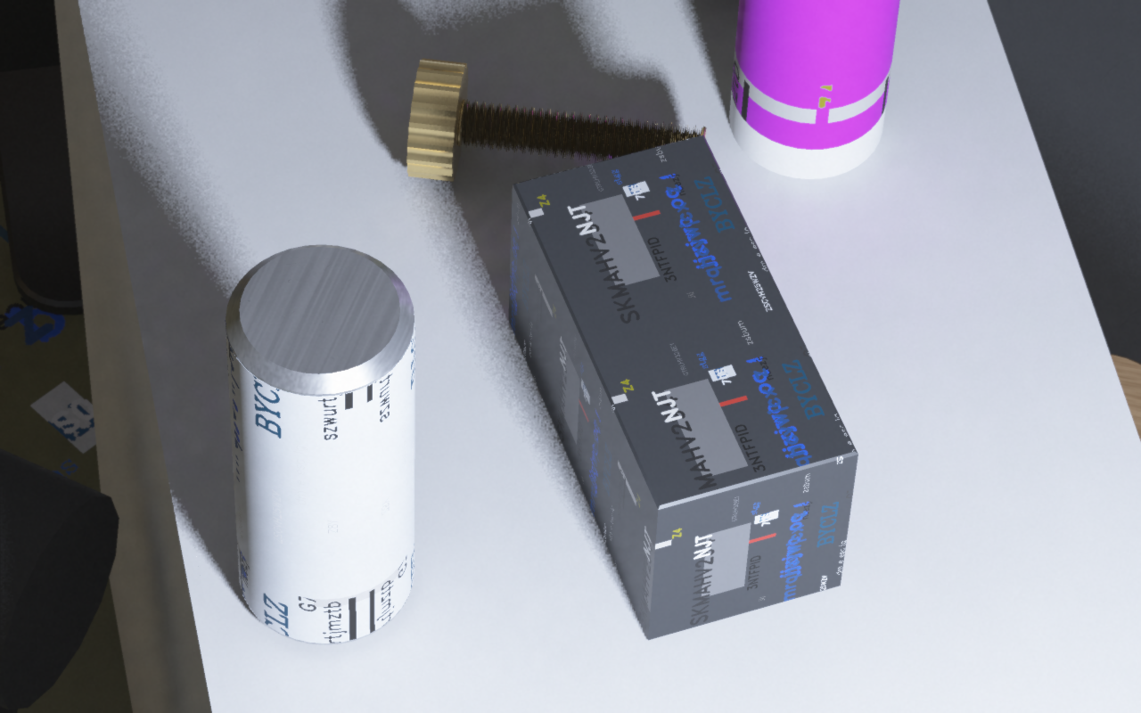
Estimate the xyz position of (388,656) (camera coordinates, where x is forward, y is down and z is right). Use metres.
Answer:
(1.348, 0.090, -0.055)

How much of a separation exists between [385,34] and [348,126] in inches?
1.64

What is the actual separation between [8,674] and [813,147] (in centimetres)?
32.3

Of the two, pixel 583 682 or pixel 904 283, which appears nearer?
pixel 583 682

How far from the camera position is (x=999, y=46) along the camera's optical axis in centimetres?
150.1

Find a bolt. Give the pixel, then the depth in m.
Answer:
(475, 125), 1.443 m

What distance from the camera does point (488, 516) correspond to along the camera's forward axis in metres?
1.380

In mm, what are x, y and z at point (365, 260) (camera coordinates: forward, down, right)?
(1268, -27, -58)

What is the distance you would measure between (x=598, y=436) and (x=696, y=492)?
0.055 m

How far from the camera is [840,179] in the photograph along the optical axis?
4.806ft

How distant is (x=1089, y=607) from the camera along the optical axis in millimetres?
1366

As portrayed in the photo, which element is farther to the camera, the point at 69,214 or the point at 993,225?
the point at 69,214

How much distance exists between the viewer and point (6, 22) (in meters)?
2.016

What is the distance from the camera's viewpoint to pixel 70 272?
2.066 m

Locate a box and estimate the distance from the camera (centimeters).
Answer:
(679, 387), 132.5 centimeters

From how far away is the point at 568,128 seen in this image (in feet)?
4.736

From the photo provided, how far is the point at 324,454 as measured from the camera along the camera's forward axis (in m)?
1.267

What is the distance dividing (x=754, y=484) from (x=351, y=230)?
0.203m

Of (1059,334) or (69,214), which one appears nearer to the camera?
(1059,334)
